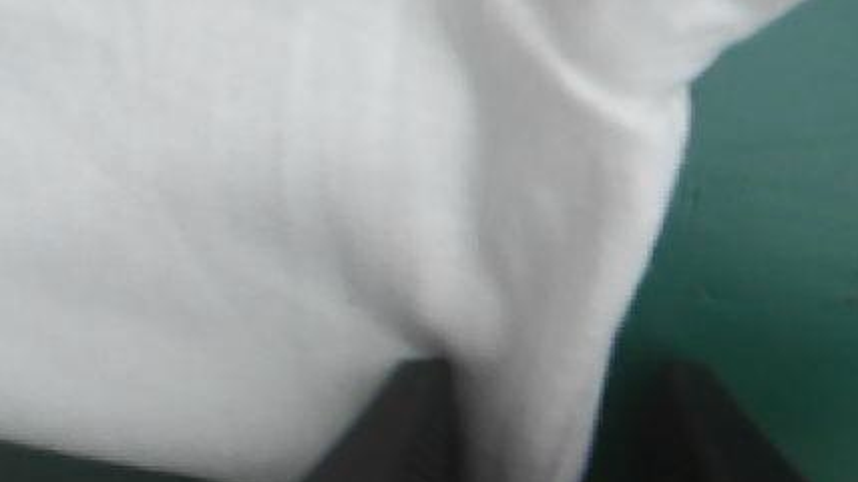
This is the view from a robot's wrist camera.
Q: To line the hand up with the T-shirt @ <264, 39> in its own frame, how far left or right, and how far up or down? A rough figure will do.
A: 3 cm left; 5 cm up
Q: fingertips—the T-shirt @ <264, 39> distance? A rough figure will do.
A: ~6 cm
